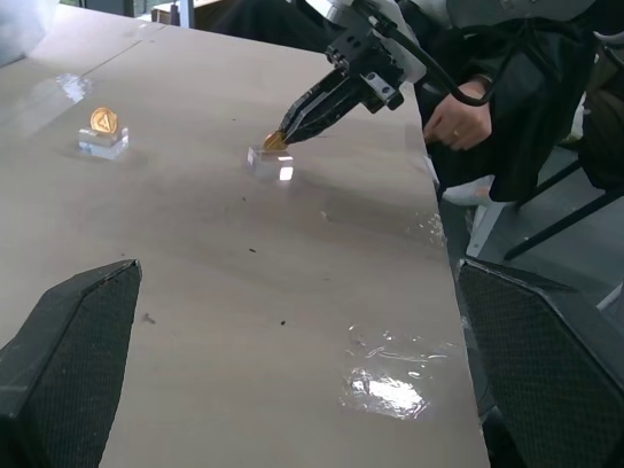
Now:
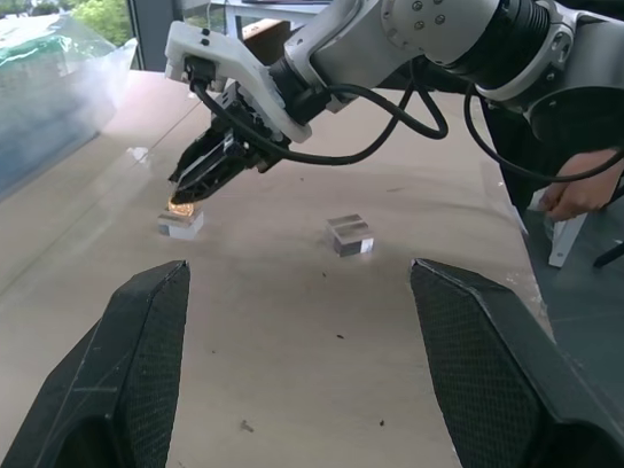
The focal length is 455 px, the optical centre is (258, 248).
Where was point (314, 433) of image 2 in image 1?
[217, 327]
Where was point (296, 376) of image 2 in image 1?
[205, 280]
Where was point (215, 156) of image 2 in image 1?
moved
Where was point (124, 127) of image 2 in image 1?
[53, 55]
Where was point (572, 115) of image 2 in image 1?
moved
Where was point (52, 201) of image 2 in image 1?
out of view
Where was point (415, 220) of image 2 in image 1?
[339, 162]
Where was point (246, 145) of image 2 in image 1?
moved
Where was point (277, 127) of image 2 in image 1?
moved
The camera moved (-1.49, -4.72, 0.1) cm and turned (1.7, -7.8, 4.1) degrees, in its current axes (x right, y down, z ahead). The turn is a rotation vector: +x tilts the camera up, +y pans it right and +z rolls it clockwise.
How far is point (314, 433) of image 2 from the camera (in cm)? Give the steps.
In image 1: (217, 327)
Lens distortion: small
Corrected for the turn = (217, 327) rotated by (-1.7, 7.8, -4.1) degrees = (285, 341)
Parallax in y = 341 − 433 = -92 px
Pixels from centre = 341 − 248 = 93 px
Depth = (focal length × move down − pixels from centre × move ahead) / parallax = (455 × (-4.72) − 93 × 0.1) / (-92) = (-2147.6 − 9.3) / (-92) = -2156.9 / (-92) = 23.4 cm
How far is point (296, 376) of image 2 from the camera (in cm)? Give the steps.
In image 1: (205, 280)
Lens distortion: small
Corrected for the turn = (205, 280) rotated by (-1.7, 7.8, -4.1) degrees = (270, 295)
Parallax in y = 295 − 376 = -81 px
Pixels from centre = 295 − 248 = 47 px
Depth = (focal length × move down − pixels from centre × move ahead) / parallax = (455 × (-4.72) − 47 × 0.1) / (-81) = (-2147.6 − 4.7) / (-81) = -2152.3 / (-81) = 26.6 cm
